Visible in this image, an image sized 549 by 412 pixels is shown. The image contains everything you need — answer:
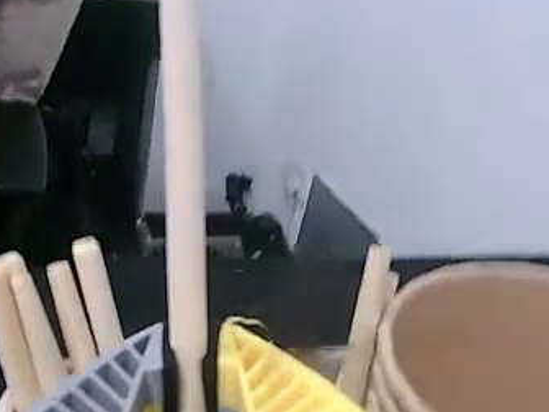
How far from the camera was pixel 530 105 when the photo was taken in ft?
3.625

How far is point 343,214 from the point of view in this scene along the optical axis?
1.609m

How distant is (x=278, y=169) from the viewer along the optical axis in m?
1.934

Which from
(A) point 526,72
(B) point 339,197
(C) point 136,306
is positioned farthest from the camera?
(B) point 339,197

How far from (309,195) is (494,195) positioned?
24.34 inches

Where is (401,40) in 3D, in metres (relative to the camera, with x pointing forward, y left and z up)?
(1.398, -0.233, 0.307)

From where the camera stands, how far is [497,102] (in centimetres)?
116.8

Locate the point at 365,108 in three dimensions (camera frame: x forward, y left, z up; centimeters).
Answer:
(152.5, -18.3, 19.7)

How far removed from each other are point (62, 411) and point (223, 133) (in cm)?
193.3

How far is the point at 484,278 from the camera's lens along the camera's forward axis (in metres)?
0.183

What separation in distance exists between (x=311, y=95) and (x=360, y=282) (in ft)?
4.023

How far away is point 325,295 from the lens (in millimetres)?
523

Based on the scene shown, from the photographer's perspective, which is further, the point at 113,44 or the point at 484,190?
the point at 113,44

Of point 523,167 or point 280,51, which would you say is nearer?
point 523,167

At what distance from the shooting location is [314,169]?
1.751 meters

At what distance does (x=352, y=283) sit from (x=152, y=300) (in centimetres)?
15.3

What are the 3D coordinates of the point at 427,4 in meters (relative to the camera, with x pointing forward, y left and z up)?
(1.316, -0.264, 0.350)

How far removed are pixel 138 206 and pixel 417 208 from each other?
93.5 cm

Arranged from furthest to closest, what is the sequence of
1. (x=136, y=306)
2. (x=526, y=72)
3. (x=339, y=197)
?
(x=339, y=197) → (x=526, y=72) → (x=136, y=306)

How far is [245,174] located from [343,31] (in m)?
0.593

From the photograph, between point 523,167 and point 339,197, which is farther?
point 339,197

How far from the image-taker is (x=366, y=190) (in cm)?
154.0

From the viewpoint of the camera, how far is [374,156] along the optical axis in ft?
4.931
